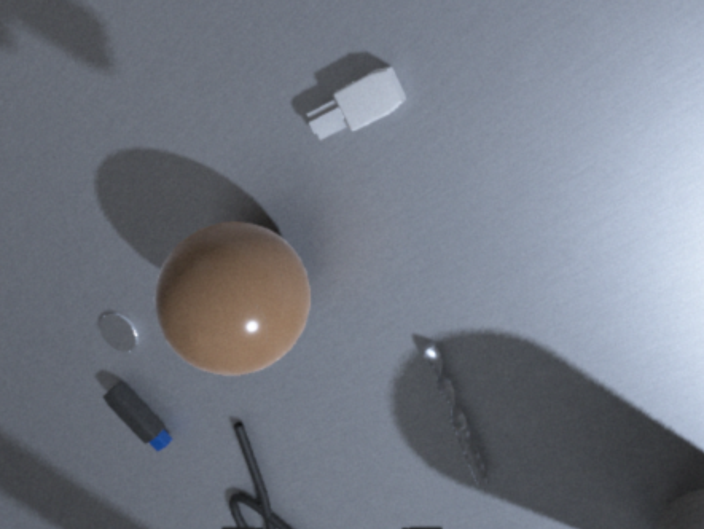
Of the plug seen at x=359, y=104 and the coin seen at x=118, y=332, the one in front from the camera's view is the plug.
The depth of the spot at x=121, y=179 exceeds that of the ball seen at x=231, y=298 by 6.6 cm.
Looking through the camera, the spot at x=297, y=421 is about 31.3 cm away.
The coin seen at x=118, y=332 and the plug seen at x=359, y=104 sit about 20.2 cm from each other.
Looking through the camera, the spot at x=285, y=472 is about 33.3 cm away.
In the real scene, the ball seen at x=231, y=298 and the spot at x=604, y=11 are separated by 16.7 cm, point to point.
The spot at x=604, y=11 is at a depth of 18.7 cm.
